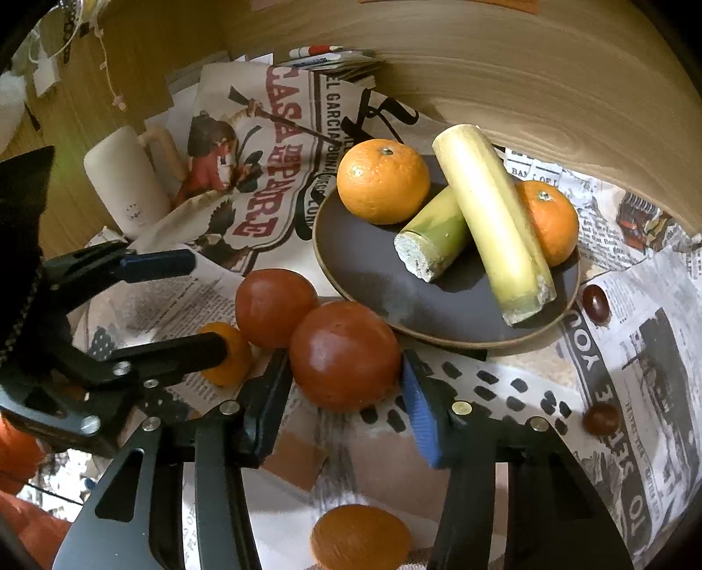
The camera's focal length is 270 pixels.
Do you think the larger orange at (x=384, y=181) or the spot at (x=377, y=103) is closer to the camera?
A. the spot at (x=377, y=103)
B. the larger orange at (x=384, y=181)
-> B
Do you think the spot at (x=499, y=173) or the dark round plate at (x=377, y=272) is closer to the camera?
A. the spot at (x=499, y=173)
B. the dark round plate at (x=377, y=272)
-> A
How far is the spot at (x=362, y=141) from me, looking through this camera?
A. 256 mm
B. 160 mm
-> A
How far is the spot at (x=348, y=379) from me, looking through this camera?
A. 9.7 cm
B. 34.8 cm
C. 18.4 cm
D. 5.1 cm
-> A
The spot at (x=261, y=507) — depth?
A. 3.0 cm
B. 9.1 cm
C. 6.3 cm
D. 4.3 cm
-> B
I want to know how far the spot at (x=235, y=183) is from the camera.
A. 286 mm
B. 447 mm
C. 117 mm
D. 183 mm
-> A
